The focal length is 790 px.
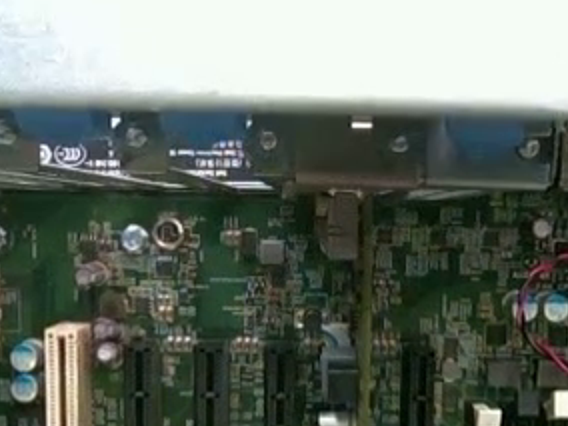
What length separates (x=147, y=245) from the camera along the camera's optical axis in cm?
23.5

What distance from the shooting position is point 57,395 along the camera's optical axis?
224 millimetres

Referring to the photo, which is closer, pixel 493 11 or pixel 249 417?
pixel 493 11

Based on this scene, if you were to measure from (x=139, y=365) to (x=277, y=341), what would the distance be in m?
0.041

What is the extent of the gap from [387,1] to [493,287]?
163 millimetres

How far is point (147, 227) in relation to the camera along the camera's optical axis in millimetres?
236

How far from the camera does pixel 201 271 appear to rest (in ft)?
0.771

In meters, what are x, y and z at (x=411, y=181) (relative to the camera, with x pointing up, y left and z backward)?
(0.005, -0.020, -0.124)

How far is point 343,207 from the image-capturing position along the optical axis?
0.228 m

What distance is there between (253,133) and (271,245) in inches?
4.38

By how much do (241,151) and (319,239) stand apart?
0.362ft

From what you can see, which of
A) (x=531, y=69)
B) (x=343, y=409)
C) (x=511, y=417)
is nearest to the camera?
(x=531, y=69)

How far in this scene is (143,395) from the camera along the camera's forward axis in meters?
0.229

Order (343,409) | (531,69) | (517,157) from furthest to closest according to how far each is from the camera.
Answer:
1. (343,409)
2. (517,157)
3. (531,69)

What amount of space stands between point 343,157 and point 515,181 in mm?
27

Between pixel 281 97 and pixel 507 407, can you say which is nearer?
pixel 281 97

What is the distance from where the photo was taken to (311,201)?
234 mm

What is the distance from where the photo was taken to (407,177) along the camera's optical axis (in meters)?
0.124

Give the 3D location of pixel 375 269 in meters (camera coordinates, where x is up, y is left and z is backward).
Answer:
(-0.017, -0.027, -0.233)

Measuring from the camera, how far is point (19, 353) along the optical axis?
9.07 inches

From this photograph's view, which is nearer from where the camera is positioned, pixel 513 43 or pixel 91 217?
pixel 513 43

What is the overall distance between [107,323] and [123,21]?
6.16 inches

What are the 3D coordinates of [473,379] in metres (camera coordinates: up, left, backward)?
(-0.050, -0.057, -0.231)
